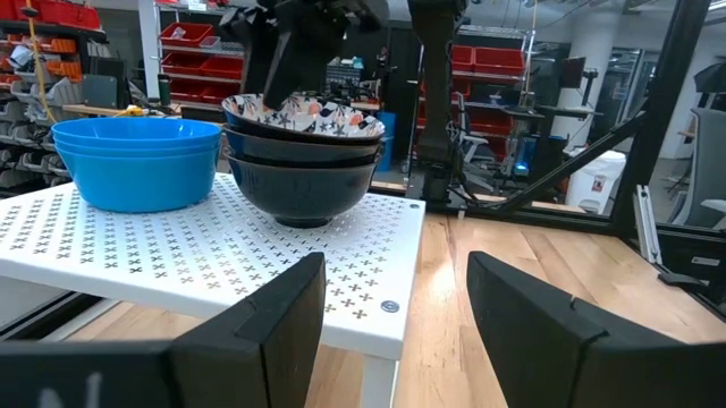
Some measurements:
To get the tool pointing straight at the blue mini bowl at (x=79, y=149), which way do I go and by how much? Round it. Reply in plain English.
You'd go 8 in to the left and 0 in up.
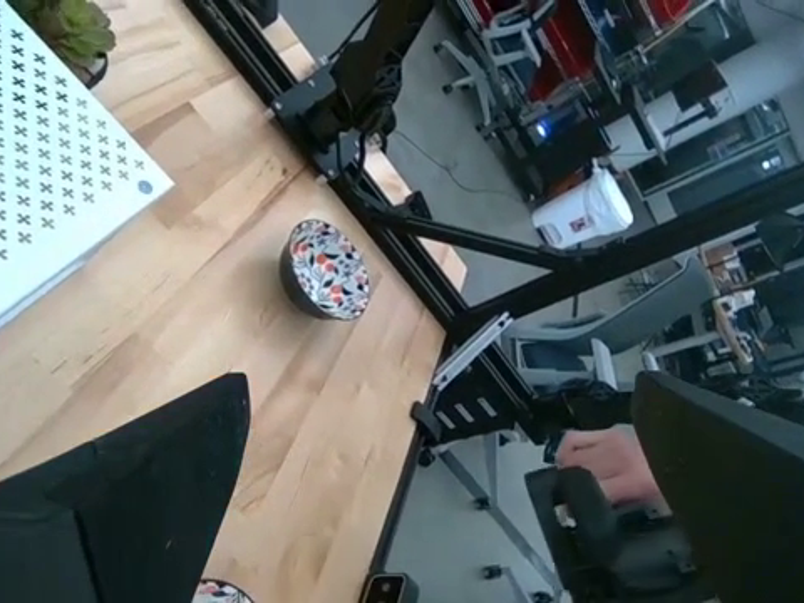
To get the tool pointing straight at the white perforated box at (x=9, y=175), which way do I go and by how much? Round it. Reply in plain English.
You'd go 9 in to the left and 1 in up.
